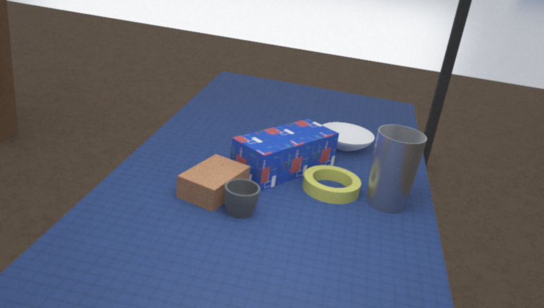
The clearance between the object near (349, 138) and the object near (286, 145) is 38mm.
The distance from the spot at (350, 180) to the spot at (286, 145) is 142mm.
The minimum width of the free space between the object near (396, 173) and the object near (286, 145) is 117mm.
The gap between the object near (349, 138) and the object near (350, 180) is 104mm.
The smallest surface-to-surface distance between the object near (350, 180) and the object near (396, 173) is 14mm.
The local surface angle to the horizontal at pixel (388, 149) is 89 degrees.
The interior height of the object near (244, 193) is 46mm.
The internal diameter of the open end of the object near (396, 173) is 81mm.
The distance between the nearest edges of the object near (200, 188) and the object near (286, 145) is 5mm.
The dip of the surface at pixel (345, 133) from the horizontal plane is 38 degrees.
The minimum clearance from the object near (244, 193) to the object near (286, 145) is 53mm.
